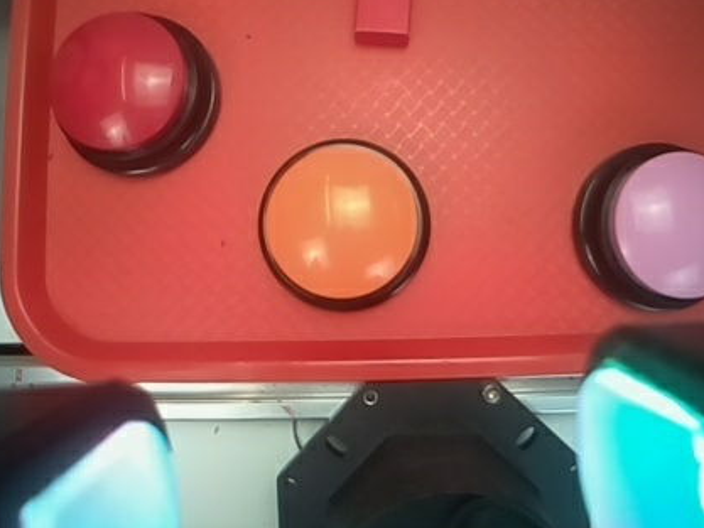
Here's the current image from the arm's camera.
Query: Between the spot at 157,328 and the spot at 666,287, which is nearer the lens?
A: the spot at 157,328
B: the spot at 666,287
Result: B
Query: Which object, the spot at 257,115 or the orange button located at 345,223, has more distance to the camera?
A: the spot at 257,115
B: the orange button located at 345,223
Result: A
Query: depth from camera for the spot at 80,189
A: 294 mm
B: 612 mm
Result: A
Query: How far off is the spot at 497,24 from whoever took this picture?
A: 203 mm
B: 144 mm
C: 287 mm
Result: C
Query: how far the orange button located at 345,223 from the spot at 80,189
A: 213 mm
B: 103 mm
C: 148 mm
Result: C
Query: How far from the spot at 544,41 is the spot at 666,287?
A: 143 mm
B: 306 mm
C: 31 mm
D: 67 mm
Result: A
